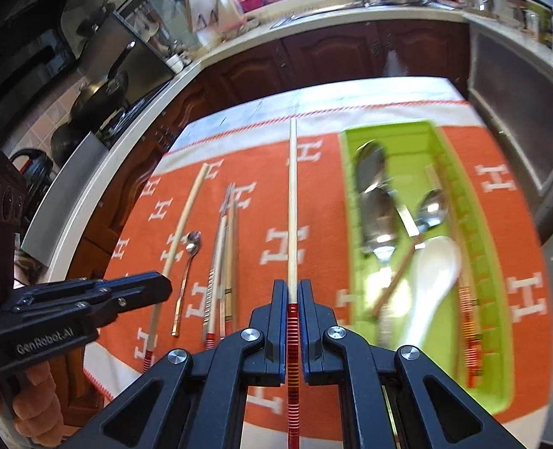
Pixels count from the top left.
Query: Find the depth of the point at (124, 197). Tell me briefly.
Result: 52.0 cm or so.
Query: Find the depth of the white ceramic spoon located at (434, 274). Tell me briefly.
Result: 16.1 cm or so.
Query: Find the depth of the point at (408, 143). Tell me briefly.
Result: 24.3 cm or so.
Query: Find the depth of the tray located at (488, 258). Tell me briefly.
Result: 12.7 cm or so.
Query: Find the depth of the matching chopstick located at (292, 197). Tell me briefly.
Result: 14.6 cm or so.
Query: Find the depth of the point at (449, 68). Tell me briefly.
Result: 60.7 cm or so.
